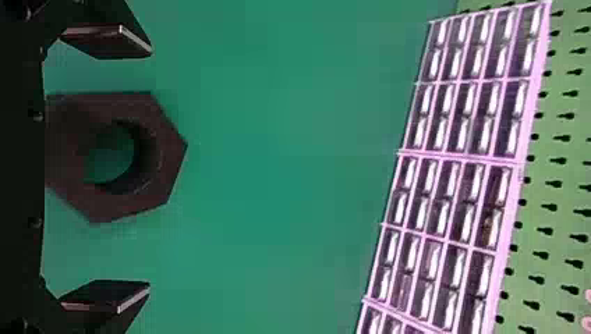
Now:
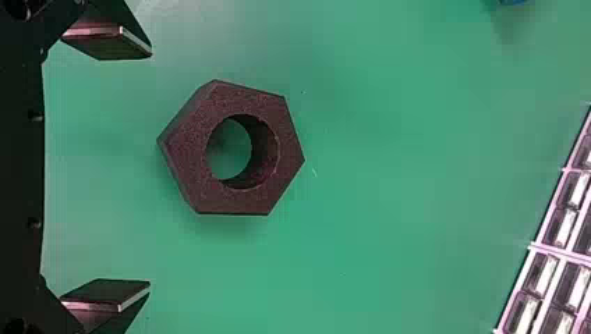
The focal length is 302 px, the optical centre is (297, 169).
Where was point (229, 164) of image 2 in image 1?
[112, 164]
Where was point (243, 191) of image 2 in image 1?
[132, 192]
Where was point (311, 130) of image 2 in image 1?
[190, 109]
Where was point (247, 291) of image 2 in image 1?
[164, 270]
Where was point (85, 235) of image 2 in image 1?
out of view
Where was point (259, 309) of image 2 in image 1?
[180, 280]
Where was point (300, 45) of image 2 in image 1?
[157, 24]
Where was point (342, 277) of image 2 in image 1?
[249, 231]
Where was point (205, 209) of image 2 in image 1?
[99, 219]
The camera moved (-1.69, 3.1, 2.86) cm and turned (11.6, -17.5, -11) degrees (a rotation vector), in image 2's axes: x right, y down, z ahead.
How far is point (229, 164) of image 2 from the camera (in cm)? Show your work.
Match in image 1: (112, 164)
Lens distortion: small
Without the rotation = (112, 164) rotated by (-11.6, 17.5, 11) degrees = (219, 199)
Disparity in y = 199 - 164 = 35 px
Pixels from centre = 199 - 169 = 30 px
Depth = (focal length · move down - pixels from centre · move ahead) / disparity = (302 · 3.1 - 30 · 2.86) / 35 = (936.2 - 85.8) / 35 = 850.4 / 35 = 24.3 cm
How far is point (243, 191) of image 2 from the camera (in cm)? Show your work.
Match in image 1: (132, 192)
Lens distortion: small
Without the rotation = (132, 192) rotated by (-11.6, 17.5, 11) degrees = (228, 228)
Disparity in y = 228 - 191 = 37 px
Pixels from centre = 228 - 169 = 59 px
Depth = (focal length · move down - pixels from centre · move ahead) / disparity = (302 · 3.1 - 59 · 2.86) / 37 = (936.2 - 168.74) / 37 = 767.46 / 37 = 20.7 cm
